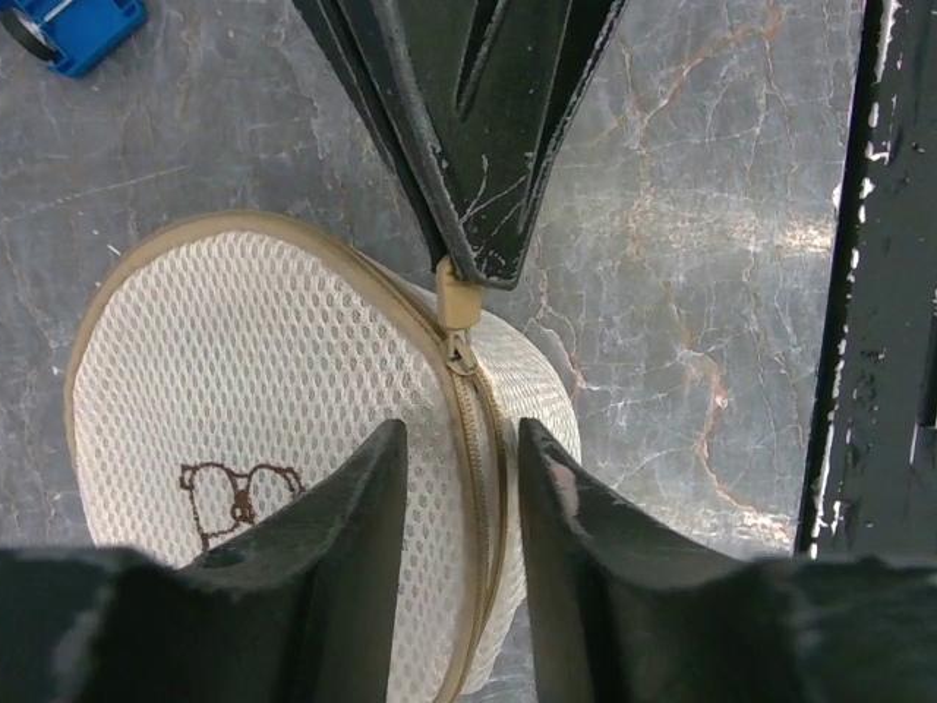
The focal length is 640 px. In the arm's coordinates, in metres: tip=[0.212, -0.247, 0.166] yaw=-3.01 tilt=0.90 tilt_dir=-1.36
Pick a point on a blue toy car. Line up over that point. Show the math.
Blue toy car: pixel (68, 30)
Where the gripper would land: (459, 432)
Offset right in the picture: about -0.200 m
Offset up in the picture: about 0.176 m
Picture right, in the arm's axes = (cos(yaw), sin(yaw)) = (cos(-3.01), sin(-3.01)) = (-0.991, -0.131)
Picture up, in the arm's axes = (-sin(yaw), cos(yaw)) = (0.131, -0.991)
Move = offset right * picture right + offset up * picture up = -0.200 * (-0.991, -0.131) + 0.176 * (0.131, -0.991) = (0.221, -0.148) m
New position = tip + move = (0.212, -0.247) + (0.221, -0.148) = (0.433, -0.395) m
Distance to move = sqrt(0.221^2 + (-0.148)^2) = 0.266 m
Lined up before moving (within 0.02 m)? 0.266 >= 0.02, so no
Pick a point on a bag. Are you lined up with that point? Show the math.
Bag: pixel (262, 344)
Where the gripper would land: (459, 432)
Offset right in the picture: about -0.056 m
Offset up in the picture: about 0.021 m
Picture right, in the arm's axes = (cos(yaw), sin(yaw)) = (cos(-3.01), sin(-3.01)) = (-0.991, -0.131)
Picture up, in the arm's axes = (-sin(yaw), cos(yaw)) = (0.131, -0.991)
Move = offset right * picture right + offset up * picture up = -0.056 * (-0.991, -0.131) + 0.021 * (0.131, -0.991) = (0.058, -0.013) m
New position = tip + move = (0.212, -0.247) + (0.058, -0.013) = (0.270, -0.260) m
Distance to move = sqrt(0.058^2 + (-0.013)^2) = 0.059 m
Lined up (within 0.02 m)? 0.059 >= 0.02, so no
